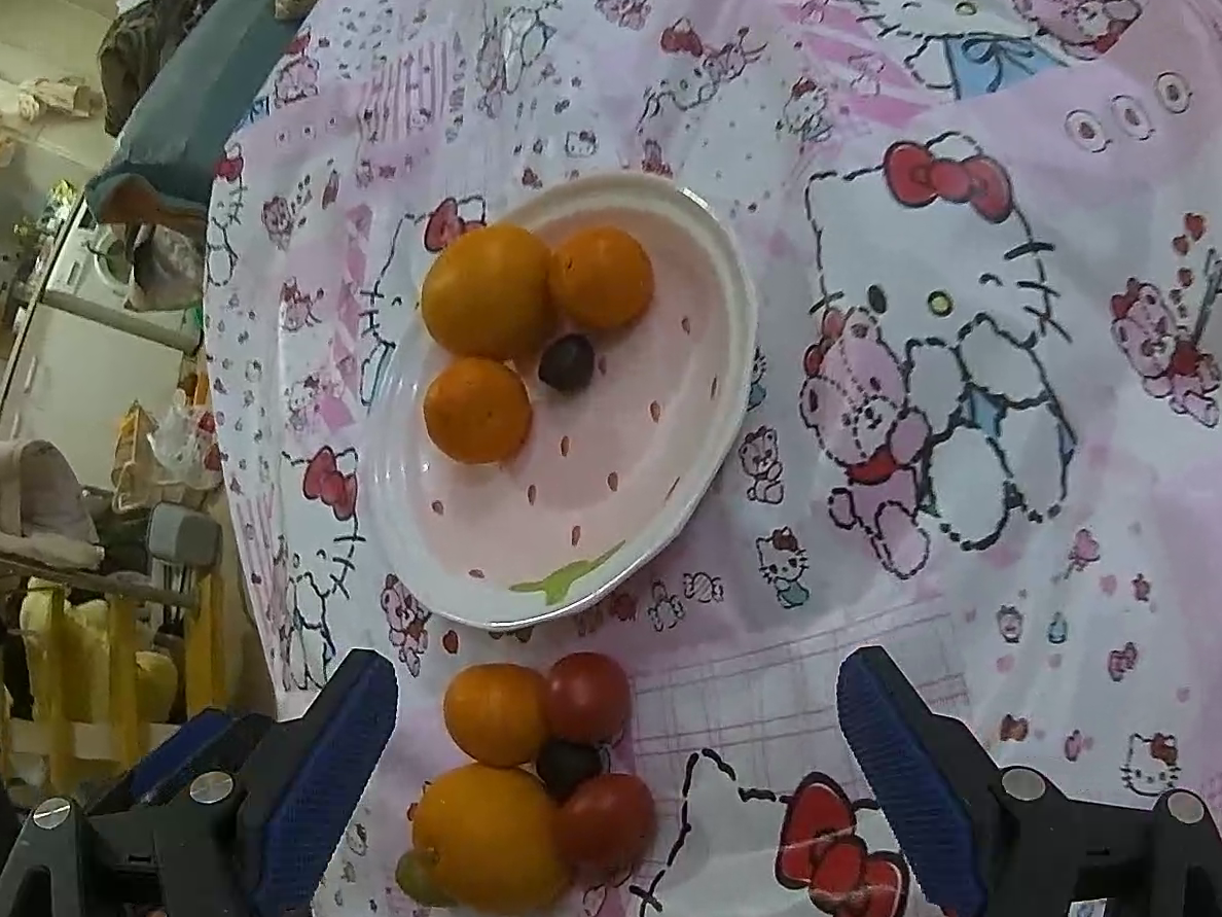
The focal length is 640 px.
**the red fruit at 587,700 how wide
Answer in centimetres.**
About 3.0 cm.

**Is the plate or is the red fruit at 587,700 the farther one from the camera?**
The plate.

